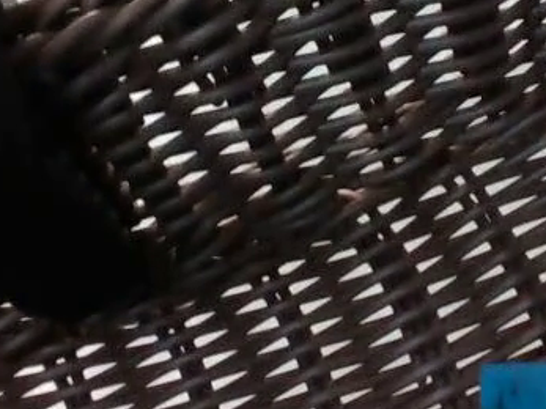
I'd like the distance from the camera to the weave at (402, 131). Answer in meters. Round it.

0.21 m from the camera.

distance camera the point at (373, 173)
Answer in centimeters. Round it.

Maybe 21 cm.

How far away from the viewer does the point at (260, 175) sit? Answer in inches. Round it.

It's about 8 in away.

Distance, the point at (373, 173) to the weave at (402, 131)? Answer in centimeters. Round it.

Roughly 1 cm in a straight line.

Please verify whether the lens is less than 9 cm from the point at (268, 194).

no

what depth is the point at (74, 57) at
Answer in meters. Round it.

The camera is 0.17 m from the point at (74, 57).

